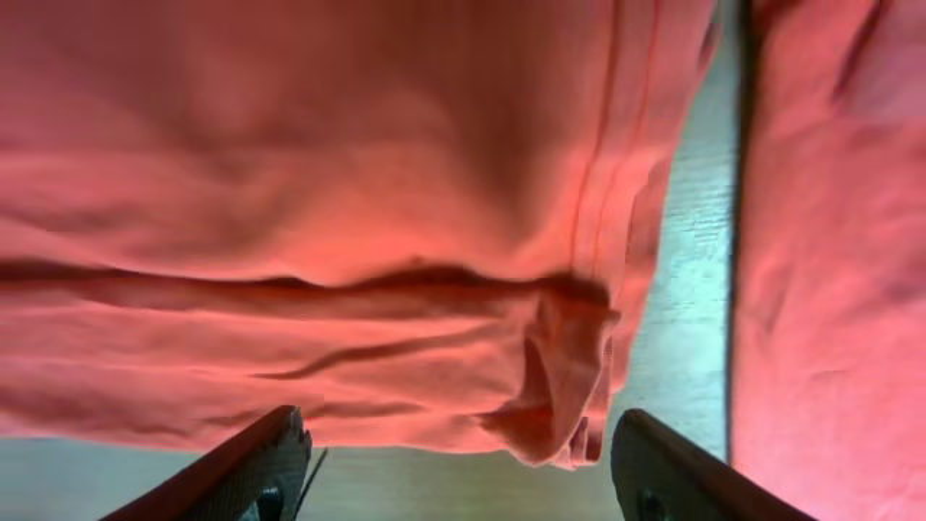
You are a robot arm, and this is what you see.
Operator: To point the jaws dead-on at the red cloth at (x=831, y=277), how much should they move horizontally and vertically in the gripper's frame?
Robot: 10.4 centimeters to the right / 1.3 centimeters up.
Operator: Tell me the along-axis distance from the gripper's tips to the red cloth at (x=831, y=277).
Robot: 4.5 centimeters.
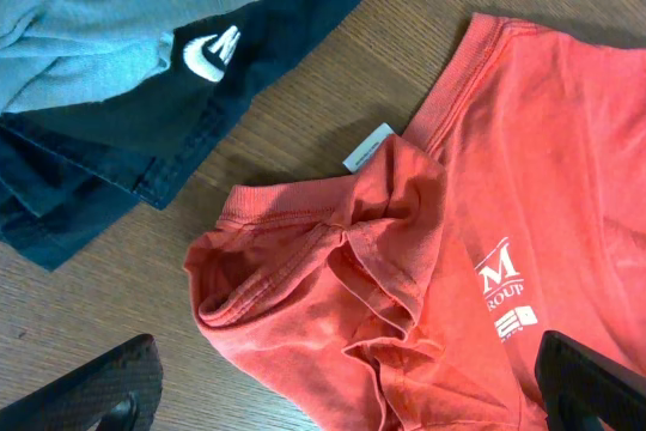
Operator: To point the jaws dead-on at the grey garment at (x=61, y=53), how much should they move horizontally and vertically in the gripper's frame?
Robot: 8.5 centimeters to the left / 6.5 centimeters up.
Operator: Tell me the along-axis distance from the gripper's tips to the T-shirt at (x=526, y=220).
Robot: 15.6 centimeters.
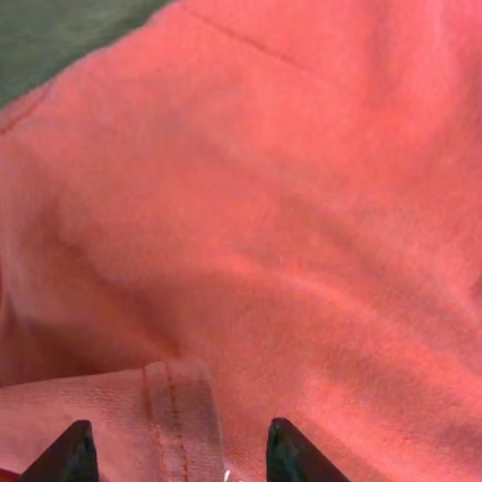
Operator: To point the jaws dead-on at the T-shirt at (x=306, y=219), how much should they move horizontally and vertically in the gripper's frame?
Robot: 3.3 centimeters to the right / 2.8 centimeters up.
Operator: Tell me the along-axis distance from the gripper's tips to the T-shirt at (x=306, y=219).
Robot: 5.2 centimeters.
